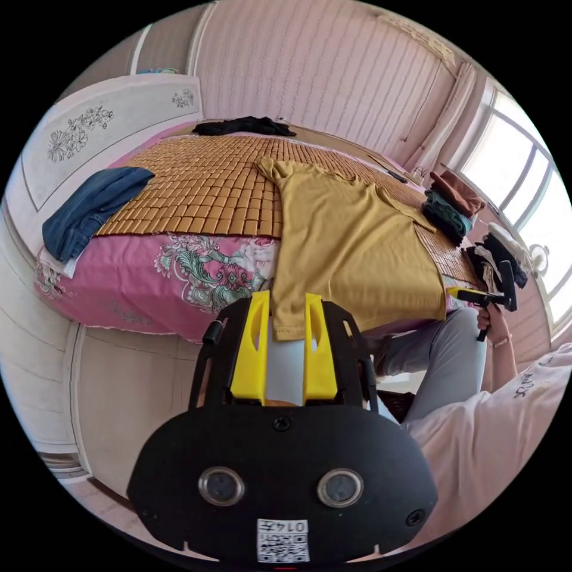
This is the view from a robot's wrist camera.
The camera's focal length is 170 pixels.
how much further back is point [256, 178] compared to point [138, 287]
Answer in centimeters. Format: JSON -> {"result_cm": 18.5}
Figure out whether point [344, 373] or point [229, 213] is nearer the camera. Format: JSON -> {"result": "point [344, 373]"}
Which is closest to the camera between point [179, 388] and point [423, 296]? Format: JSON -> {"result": "point [423, 296]"}
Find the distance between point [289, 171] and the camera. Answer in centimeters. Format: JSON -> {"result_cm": 45.5}
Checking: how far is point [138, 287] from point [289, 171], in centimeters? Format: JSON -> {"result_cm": 52.0}
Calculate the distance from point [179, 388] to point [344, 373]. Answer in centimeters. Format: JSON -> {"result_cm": 81.8}
